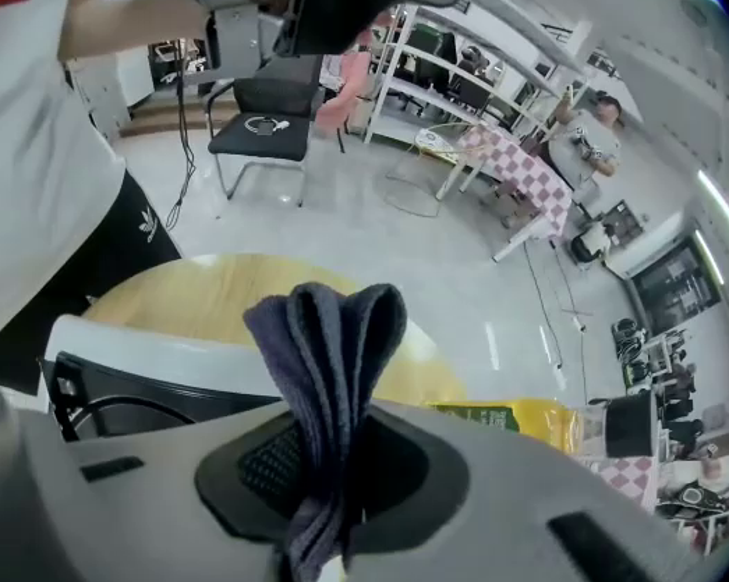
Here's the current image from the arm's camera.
Tell me if the surface at <246, 121> is beyond 200 cm from the camera. Answer yes or no. Answer: No.
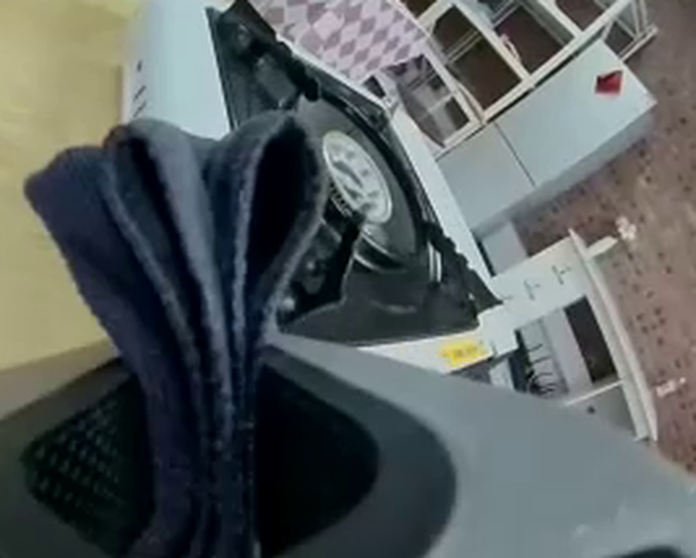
Tell me if the surface at <298, 6> is beyond 50 cm from the camera. Answer yes or no. Answer: Yes.
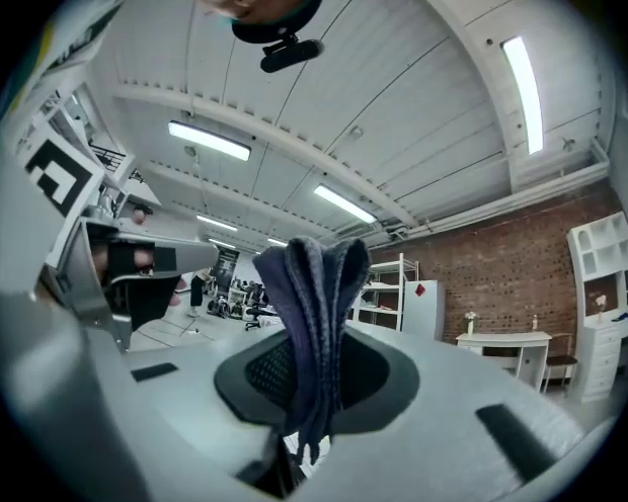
Tell me if the surface at <386, 305> is beyond 200 cm from the camera. Answer yes or no. Answer: Yes.
